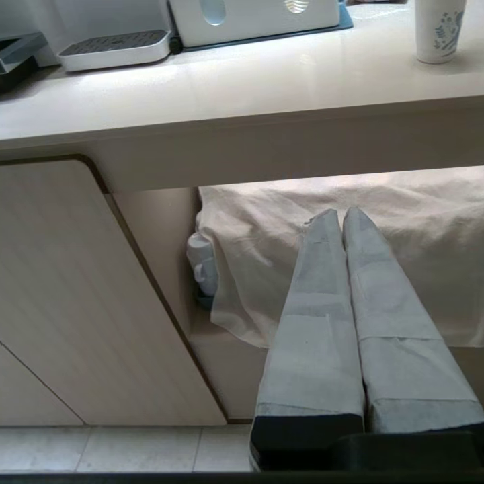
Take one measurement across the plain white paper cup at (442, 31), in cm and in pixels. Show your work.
True size: about 5.6 cm
Endpoints: (415, 31), (460, 31)
Apparent size = 460 - 415 = 45 px
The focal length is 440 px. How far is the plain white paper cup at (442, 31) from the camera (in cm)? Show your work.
Distance = focal length * true size / apparent size = 440 * 5.6 / 45 = 54.8 cm
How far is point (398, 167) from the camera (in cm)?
59.5
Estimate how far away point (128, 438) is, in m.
1.208
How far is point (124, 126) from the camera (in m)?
0.568
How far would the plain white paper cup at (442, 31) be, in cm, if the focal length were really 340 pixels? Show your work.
Distance = focal length * true size / apparent size = 340 * 5.6 / 45 = 42.3 cm
